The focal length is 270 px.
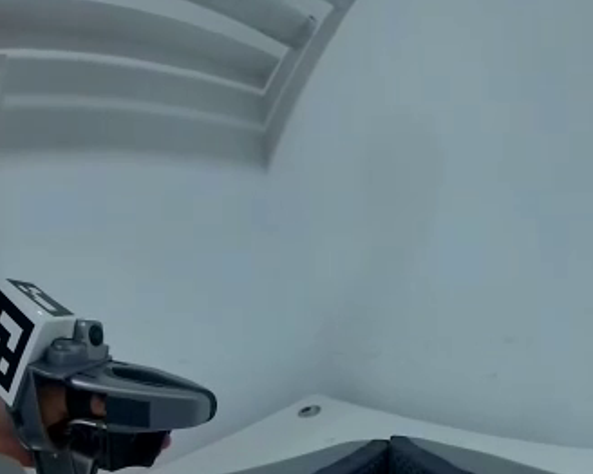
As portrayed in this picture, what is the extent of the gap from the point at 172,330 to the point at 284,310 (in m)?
0.400

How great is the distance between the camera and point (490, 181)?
462 mm

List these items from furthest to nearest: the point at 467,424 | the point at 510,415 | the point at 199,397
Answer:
the point at 467,424 > the point at 510,415 > the point at 199,397

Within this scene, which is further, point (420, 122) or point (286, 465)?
point (420, 122)

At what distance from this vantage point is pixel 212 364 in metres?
0.874

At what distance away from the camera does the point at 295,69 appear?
103.3cm

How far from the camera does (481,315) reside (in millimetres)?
455

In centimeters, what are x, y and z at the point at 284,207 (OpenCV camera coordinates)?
(-4.3, -10.8, 104.5)

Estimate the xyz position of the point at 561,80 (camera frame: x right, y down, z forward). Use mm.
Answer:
(456, -343, 348)

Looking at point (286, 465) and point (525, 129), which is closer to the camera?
point (286, 465)

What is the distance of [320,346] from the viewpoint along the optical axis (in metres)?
0.879

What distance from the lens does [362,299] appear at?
732mm

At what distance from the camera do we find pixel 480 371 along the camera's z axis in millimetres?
440

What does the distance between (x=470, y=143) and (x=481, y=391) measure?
0.552 metres

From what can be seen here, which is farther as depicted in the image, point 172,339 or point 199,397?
point 172,339

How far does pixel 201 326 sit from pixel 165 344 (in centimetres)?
12.6

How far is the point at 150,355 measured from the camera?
2.612ft

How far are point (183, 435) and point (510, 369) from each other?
0.965 m

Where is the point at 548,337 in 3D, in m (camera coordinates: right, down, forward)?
(0.455, 0.169, 0.334)

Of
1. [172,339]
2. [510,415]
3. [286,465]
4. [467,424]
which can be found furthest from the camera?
[172,339]

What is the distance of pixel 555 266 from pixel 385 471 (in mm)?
511

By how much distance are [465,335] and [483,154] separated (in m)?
0.395

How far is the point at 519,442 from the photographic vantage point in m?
0.292
